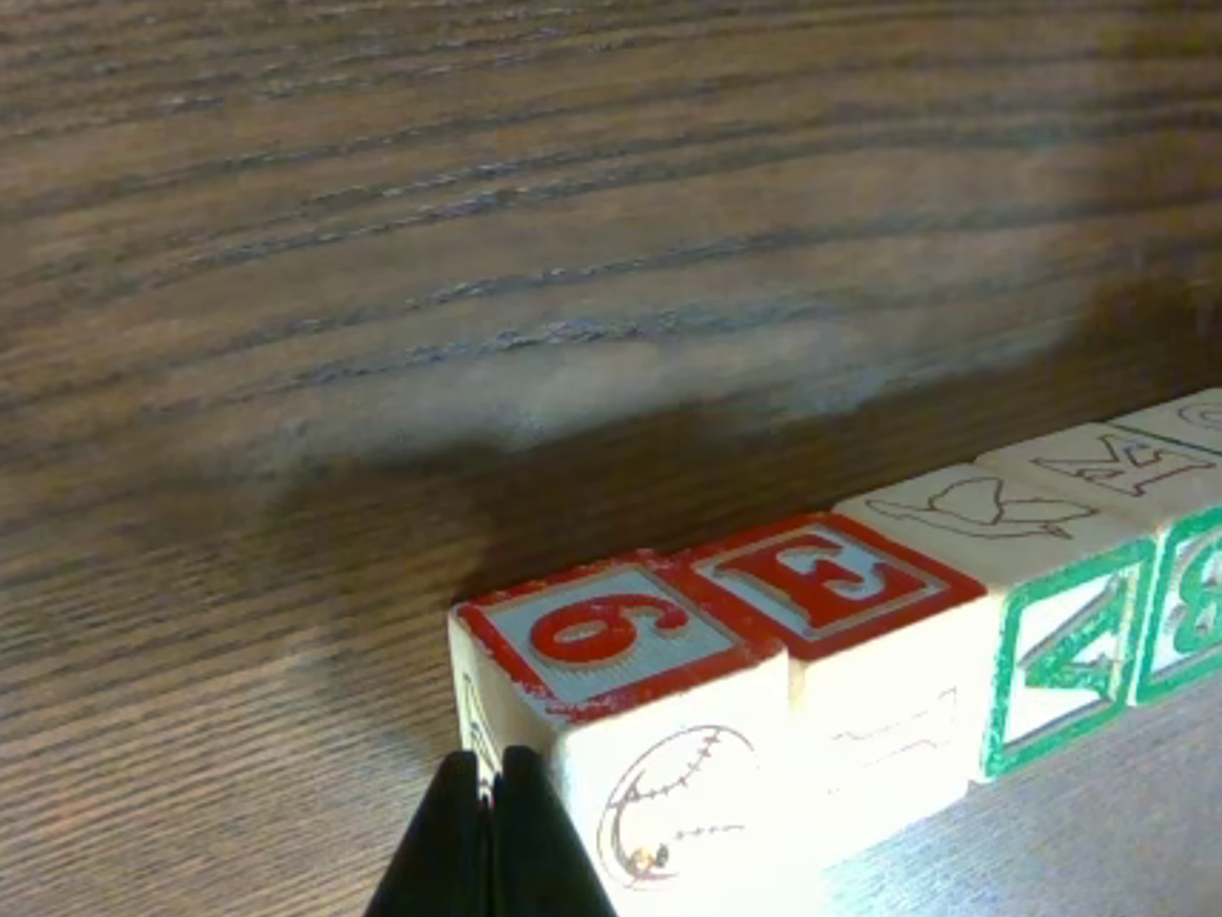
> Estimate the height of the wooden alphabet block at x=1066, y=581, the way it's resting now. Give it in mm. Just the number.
31
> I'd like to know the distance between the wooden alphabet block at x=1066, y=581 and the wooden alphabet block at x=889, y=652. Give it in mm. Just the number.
30
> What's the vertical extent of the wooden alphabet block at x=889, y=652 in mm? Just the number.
31
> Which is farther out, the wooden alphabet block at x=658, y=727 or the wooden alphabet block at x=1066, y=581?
wooden alphabet block at x=1066, y=581
